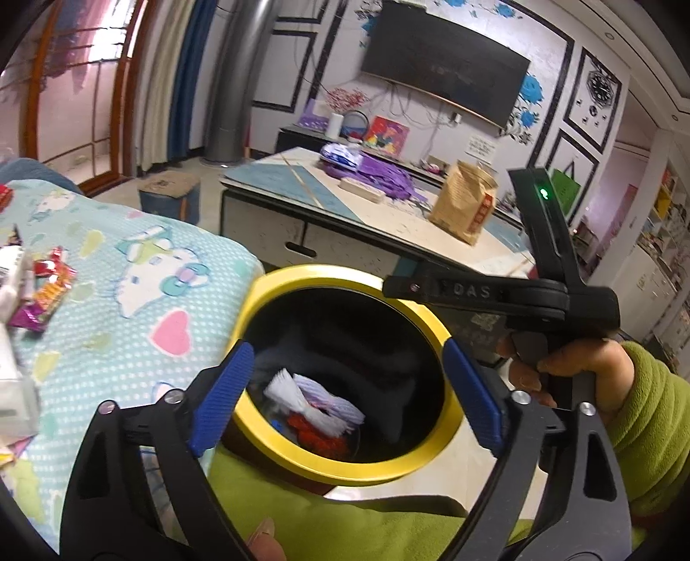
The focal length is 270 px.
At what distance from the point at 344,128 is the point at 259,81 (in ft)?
3.079

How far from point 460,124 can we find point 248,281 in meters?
2.182

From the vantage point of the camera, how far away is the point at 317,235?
781 mm

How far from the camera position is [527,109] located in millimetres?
1492

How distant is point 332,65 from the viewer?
1715 mm

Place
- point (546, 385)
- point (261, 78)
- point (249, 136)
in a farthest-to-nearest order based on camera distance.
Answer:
point (249, 136)
point (261, 78)
point (546, 385)

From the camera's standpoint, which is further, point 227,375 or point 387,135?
point 387,135

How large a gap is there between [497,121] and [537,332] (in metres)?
2.201

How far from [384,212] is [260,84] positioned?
2.007m

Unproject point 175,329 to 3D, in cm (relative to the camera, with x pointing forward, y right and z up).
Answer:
(15.3, -11.6, -3.8)

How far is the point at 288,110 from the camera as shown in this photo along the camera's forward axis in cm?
200.5

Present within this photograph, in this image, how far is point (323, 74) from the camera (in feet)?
5.808

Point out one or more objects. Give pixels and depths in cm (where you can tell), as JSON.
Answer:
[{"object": "white foam net", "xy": [292, 394]}, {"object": "cartoon-cat blanket", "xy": [142, 302], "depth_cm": 15.7}]

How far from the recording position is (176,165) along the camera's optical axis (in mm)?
1794

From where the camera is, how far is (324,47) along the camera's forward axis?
1.631 m

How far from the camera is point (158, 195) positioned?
942 millimetres

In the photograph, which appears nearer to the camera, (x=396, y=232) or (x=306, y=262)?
(x=396, y=232)

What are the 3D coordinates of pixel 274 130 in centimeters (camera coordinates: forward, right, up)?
(212.6, -64.3, 131.9)
